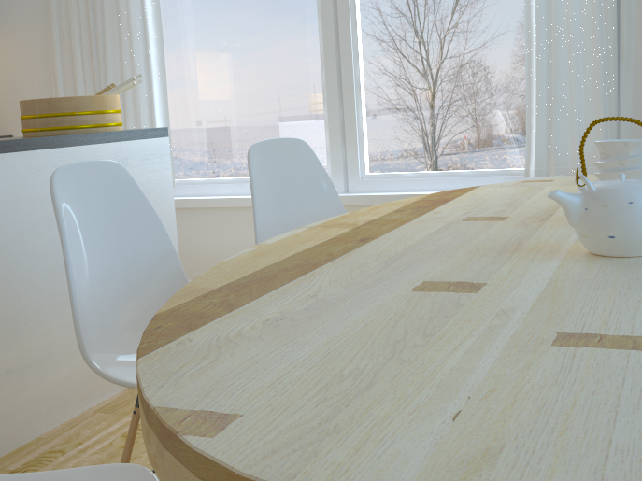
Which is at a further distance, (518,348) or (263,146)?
(263,146)

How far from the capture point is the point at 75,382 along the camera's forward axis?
111 inches

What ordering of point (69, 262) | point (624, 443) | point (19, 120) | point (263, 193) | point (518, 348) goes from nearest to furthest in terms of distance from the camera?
point (624, 443)
point (518, 348)
point (69, 262)
point (263, 193)
point (19, 120)

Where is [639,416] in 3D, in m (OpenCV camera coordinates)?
(0.25, 0.14, 0.65)

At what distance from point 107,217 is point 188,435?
1.26m

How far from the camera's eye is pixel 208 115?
4.51m

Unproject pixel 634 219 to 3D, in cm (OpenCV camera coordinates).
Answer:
(46, -3, 122)

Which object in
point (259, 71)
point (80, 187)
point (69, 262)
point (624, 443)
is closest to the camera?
point (624, 443)

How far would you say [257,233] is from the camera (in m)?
2.36

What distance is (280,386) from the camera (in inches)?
30.4

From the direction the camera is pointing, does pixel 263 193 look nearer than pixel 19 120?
Yes

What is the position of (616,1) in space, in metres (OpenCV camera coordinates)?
(1.24, -1.00, 3.44)

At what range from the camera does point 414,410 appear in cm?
69

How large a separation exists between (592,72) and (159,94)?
88.2 inches

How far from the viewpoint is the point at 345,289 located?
3.81 feet

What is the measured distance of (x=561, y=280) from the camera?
1.13 metres

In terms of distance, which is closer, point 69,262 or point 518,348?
point 518,348

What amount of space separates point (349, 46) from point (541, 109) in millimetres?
1022

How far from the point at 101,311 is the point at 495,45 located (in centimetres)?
268

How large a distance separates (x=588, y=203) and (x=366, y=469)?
79cm

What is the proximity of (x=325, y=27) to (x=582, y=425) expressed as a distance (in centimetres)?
370

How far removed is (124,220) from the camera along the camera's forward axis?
1.90 m

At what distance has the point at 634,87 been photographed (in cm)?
349
